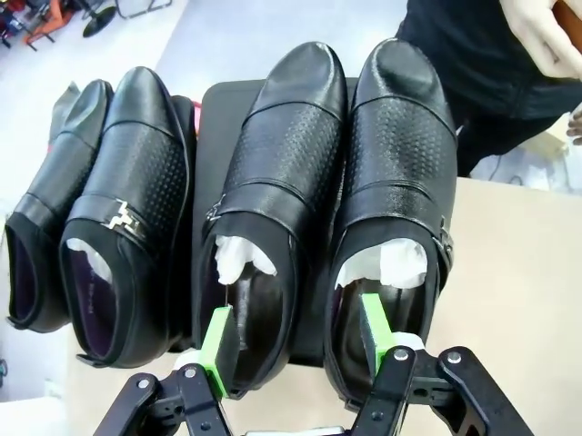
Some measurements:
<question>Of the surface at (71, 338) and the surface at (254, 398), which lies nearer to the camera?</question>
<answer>It looks like the surface at (254, 398) is nearer.</answer>
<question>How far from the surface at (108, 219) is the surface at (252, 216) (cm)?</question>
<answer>I get 11.7 cm.</answer>
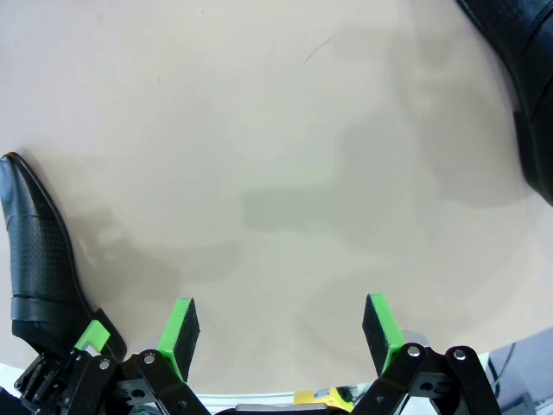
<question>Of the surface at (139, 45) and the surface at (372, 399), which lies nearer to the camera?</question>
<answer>It looks like the surface at (372, 399) is nearer.</answer>
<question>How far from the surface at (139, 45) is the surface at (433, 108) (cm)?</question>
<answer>I get 21.9 cm.</answer>
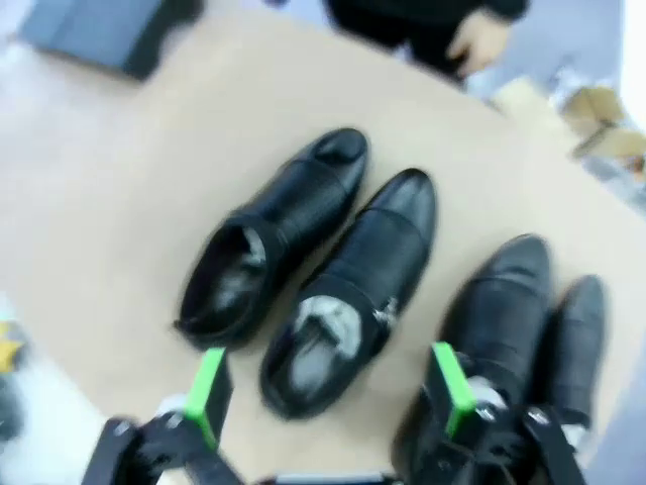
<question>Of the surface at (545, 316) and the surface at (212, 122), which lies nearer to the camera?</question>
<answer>It looks like the surface at (545, 316) is nearer.</answer>
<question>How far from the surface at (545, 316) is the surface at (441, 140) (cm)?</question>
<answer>I get 22.4 cm.</answer>
